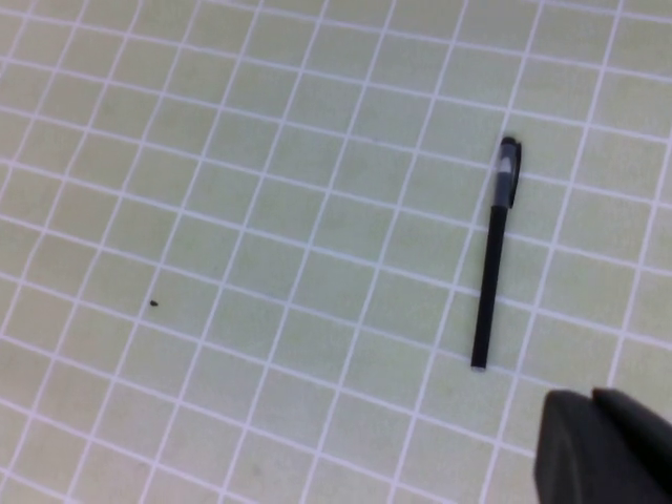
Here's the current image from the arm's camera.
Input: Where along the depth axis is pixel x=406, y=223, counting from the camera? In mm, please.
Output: 399
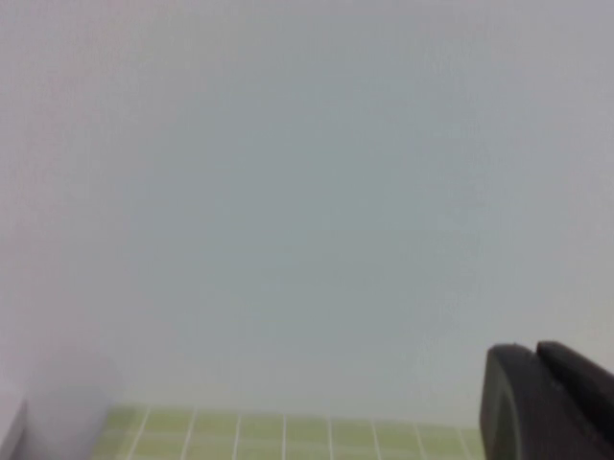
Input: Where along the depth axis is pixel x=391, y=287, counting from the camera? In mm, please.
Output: 590
